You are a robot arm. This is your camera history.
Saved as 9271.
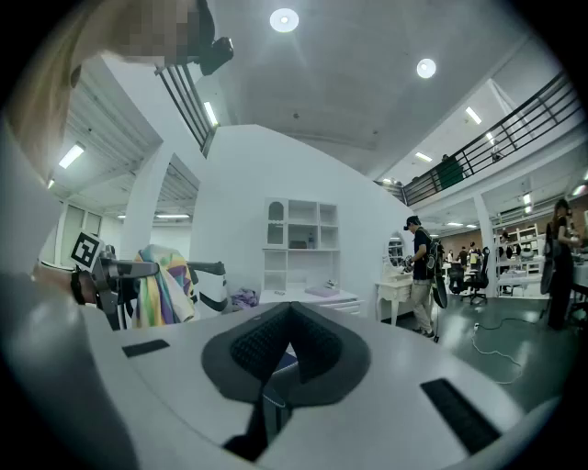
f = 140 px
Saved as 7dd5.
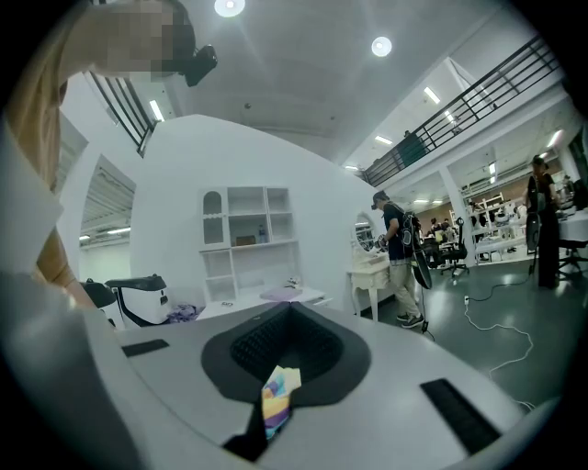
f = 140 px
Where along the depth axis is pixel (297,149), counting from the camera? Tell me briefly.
The range from the camera to pixel (297,149) is 2.13 m.
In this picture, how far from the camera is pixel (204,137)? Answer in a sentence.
The estimated depth of pixel (204,137) from the camera is 1.71 m.
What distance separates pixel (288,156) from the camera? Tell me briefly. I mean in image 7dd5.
The photo places pixel (288,156) at a depth of 2.03 m.
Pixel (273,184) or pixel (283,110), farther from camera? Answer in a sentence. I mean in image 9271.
In terms of distance to the camera, between pixel (273,184) and pixel (283,110) the larger belongs to pixel (283,110).
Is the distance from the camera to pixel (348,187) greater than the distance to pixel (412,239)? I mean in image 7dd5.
yes
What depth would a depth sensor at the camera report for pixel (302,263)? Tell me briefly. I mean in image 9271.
Pixel (302,263) sits 1.93 m from the camera.
